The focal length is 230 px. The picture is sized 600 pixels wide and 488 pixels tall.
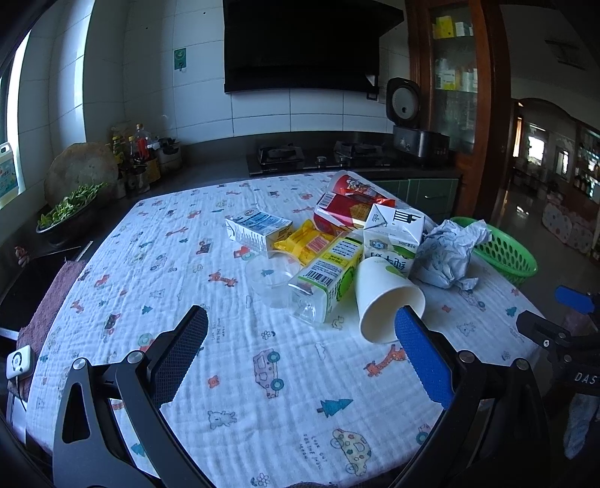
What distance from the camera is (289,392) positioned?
182 mm

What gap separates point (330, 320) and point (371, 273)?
7.3 centimetres

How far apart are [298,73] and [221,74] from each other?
1.404ft

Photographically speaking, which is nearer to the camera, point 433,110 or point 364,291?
point 364,291

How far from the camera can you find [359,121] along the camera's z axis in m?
1.304

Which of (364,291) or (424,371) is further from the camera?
(364,291)

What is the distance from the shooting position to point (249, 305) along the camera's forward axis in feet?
0.925

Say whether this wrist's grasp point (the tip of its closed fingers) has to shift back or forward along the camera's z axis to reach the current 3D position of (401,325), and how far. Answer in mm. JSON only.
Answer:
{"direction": "back", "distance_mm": 26}

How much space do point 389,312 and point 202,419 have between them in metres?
0.211

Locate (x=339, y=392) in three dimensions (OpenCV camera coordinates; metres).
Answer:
(0.034, 0.139, 0.180)

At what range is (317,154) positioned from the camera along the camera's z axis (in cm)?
116.0

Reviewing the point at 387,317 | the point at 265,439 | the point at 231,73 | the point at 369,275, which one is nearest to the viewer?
the point at 265,439

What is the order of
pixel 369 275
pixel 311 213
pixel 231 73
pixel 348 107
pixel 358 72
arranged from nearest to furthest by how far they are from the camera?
pixel 369 275
pixel 311 213
pixel 231 73
pixel 358 72
pixel 348 107

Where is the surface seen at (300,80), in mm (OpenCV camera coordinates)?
(-6, -894, 1050)

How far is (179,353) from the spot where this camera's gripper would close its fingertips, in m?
0.074

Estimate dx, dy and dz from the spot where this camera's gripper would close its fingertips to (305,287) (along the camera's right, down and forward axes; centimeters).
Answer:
(0.4, 1.1, 10.1)

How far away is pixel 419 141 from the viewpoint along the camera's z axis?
3.252 feet

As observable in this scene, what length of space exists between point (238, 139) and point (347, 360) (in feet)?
4.155

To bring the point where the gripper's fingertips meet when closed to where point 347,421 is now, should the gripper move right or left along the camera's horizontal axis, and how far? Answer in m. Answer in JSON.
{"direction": "right", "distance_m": 0.040}

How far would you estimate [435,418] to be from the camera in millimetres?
140

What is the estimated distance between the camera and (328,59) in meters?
0.983

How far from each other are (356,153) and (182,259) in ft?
3.295

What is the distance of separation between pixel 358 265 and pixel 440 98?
4.885 feet

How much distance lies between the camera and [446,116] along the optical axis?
1099mm

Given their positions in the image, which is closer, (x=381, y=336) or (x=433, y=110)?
(x=381, y=336)

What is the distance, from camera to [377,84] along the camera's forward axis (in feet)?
3.850

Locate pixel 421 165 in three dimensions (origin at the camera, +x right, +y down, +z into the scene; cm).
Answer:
(62.6, -40.2, 105.1)
